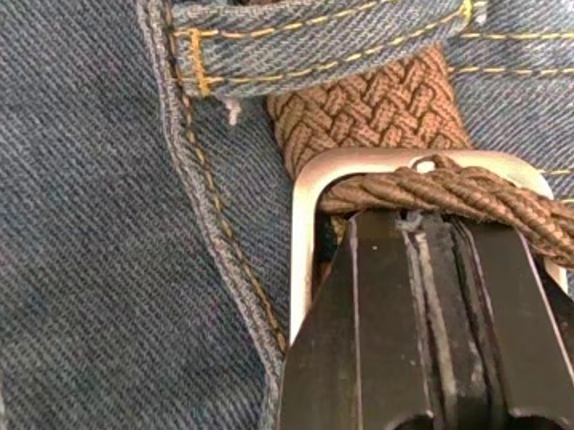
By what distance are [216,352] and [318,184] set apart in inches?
1.26

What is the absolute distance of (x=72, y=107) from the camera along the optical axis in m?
0.104

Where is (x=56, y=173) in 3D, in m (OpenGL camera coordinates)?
(-0.036, 0.007, -0.104)

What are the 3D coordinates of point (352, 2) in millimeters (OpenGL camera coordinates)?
(10, 31, -90)

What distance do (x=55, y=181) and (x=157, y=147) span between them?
0.017m

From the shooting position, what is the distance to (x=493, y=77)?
0.109 meters

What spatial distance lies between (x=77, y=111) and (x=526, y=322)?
0.253ft

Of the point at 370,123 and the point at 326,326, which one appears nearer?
the point at 326,326

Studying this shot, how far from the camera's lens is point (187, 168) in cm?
10.1

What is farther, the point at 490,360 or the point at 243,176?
the point at 243,176

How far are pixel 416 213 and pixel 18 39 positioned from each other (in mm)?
72

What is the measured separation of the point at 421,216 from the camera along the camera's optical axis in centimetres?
8.1

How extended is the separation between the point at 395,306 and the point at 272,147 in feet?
0.148

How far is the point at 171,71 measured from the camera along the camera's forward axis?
9.5 centimetres

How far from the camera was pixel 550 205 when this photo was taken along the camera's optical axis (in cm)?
7.7

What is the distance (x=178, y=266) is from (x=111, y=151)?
0.071 ft

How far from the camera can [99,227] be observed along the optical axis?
0.103 meters

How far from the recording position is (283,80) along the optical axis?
0.093 meters

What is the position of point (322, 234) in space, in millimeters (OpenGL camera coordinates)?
(5, -3, -88)

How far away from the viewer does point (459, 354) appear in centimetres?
6.1

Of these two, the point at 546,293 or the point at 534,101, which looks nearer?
the point at 546,293
